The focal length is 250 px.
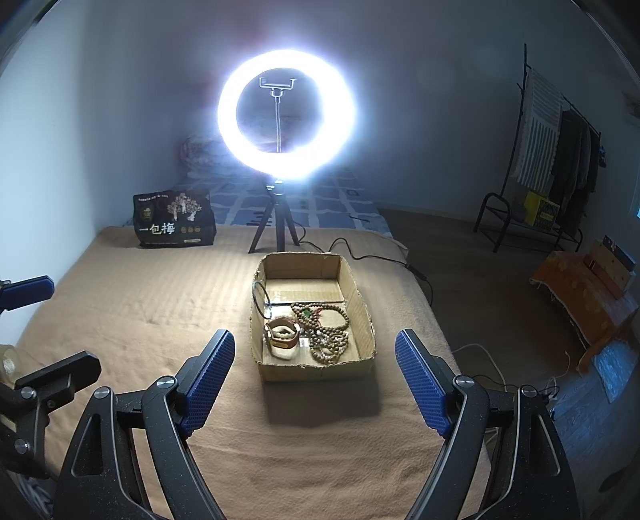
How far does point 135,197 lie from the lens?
1.689ft

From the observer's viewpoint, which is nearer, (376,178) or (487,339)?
(487,339)

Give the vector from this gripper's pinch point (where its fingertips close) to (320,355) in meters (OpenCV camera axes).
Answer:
(0.007, 0.104, 0.239)

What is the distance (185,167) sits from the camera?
1.13 m

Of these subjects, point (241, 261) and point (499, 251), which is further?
point (499, 251)

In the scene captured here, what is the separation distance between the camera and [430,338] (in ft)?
1.37

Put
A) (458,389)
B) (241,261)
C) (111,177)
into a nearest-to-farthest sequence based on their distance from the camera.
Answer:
(458,389), (241,261), (111,177)

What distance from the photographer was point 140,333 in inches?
14.08

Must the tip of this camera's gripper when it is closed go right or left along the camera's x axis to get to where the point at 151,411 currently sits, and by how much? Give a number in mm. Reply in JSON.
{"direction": "left", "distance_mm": 53}

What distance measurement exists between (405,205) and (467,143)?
750 millimetres

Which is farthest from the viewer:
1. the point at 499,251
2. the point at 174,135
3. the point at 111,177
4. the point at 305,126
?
the point at 499,251

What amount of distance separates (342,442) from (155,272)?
53.1 cm

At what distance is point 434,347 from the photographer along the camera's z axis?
1.310 ft

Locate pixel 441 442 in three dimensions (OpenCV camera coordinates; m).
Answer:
(0.181, 0.253, 0.250)

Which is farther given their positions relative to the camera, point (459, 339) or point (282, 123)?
point (459, 339)

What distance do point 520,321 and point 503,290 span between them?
0.25 meters

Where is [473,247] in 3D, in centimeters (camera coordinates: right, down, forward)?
(113.2, -13.4, 148.9)

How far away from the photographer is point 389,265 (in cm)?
60.8

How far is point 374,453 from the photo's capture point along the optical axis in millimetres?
245

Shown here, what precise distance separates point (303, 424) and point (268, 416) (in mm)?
48

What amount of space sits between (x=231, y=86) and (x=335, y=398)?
0.58 metres

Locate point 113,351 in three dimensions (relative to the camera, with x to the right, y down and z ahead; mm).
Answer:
(-363, 153, 312)

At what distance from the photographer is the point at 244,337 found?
391mm

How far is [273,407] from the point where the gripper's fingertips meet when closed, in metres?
0.24

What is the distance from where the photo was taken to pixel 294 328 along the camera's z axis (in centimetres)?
39.7

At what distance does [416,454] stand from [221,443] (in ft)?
0.85

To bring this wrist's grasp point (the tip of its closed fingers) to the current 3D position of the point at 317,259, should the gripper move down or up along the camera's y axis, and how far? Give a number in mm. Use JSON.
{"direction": "up", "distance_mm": 49}
